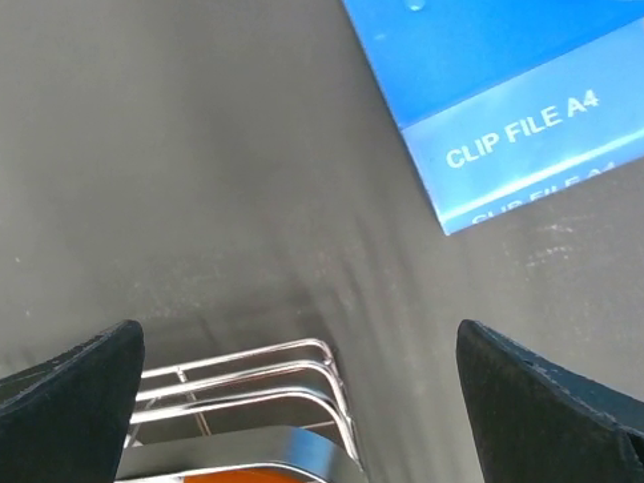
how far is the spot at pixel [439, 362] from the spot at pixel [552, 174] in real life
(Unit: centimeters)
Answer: Approx. 9.4 centimeters.
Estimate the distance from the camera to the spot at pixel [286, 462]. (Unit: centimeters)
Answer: Approx. 12.0 centimeters.
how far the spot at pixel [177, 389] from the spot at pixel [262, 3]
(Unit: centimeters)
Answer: Approx. 17.5 centimeters.
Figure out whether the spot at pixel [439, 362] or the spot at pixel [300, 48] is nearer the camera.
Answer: The spot at pixel [300, 48].
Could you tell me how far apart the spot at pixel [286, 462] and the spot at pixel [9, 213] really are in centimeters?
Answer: Approx. 18.2 centimeters.
